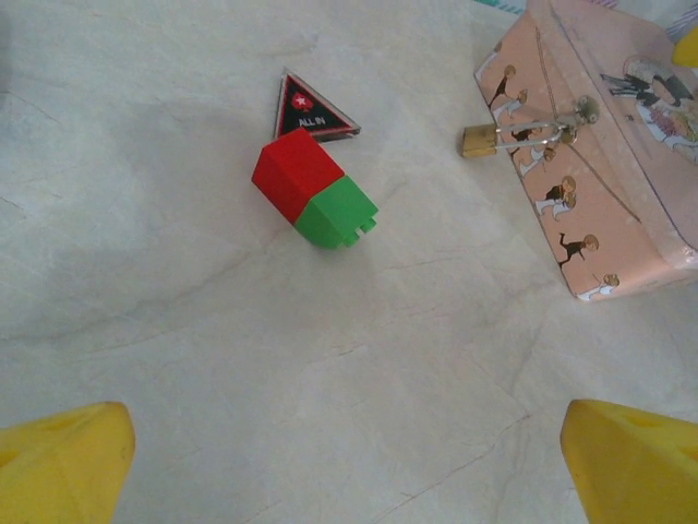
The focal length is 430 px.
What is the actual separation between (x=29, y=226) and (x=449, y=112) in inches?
12.24

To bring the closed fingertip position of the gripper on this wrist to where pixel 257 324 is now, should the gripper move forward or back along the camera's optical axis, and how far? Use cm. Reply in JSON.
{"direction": "forward", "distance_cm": 13.0}

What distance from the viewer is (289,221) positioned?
255mm

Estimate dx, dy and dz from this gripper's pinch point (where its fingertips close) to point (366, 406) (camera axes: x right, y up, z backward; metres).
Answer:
(0.012, -0.041, -0.135)

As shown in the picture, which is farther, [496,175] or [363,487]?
[496,175]

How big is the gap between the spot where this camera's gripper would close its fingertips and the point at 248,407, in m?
0.125

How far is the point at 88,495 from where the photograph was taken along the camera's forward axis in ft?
0.257

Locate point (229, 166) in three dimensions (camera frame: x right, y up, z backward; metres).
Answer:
(-0.068, 0.058, -0.257)

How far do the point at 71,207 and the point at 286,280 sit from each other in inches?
4.47

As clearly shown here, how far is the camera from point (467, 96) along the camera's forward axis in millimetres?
386

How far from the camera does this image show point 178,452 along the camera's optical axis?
0.186m

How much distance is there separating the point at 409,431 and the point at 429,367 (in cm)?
3.9

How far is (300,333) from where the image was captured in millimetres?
230

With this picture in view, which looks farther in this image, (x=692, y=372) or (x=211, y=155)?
(x=692, y=372)

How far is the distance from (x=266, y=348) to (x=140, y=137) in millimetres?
140

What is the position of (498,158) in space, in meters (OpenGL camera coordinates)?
(0.134, 0.089, -0.365)

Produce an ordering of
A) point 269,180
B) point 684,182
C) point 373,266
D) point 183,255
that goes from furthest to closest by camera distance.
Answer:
point 684,182 > point 373,266 > point 269,180 > point 183,255

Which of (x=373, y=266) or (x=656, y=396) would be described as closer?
(x=373, y=266)

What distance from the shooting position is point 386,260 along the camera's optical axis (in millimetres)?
273

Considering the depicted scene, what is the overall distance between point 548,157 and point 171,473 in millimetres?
331

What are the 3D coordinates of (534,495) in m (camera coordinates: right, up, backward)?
(0.111, -0.133, -0.244)

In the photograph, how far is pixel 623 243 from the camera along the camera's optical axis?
28.9 cm

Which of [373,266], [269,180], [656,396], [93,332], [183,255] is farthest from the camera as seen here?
[656,396]

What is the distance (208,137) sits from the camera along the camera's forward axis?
0.852 ft

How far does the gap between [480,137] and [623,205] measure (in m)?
0.114

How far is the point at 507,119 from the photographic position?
1.217 feet

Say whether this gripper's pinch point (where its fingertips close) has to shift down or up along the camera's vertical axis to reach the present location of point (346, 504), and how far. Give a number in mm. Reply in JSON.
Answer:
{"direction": "down", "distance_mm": 80}
